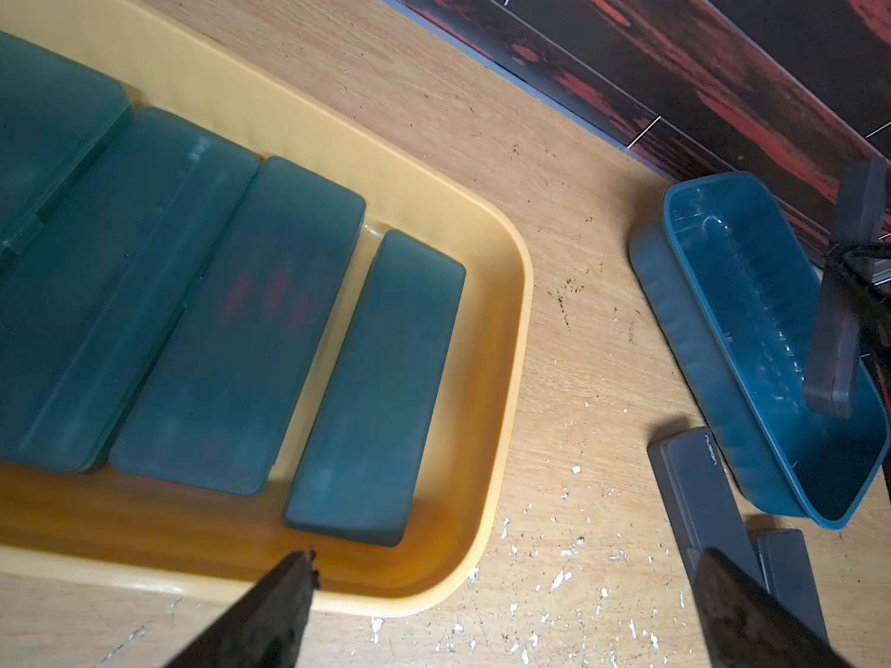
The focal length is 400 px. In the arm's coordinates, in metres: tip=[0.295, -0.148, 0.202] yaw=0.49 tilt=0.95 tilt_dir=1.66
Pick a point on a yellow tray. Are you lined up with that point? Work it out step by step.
Yellow tray: at (109, 526)
Where the gripper would land if lowered straight down: (353, 536)
Gap right in the picture ~ -0.111 m
Gap up in the picture ~ 0.006 m
Picture right, in the arm's axes = (cos(yaw), sin(yaw)) = (cos(0.49), sin(0.49)) = (0.882, 0.471)
Picture up, in the arm's axes = (-sin(yaw), cos(yaw)) = (-0.471, 0.882)
Move = gap right * picture right + gap up * picture up = -0.111 * (0.882, 0.471) + 0.006 * (-0.471, 0.882) = (-0.101, -0.047) m
New position = tip + move = (0.295, -0.148) + (-0.101, -0.047) = (0.194, -0.195) m
Distance to move = sqrt((-0.101)**2 + (-0.047)**2) = 0.111 m
Lined up (within 0.02 m)? 0.111 >= 0.02, so no
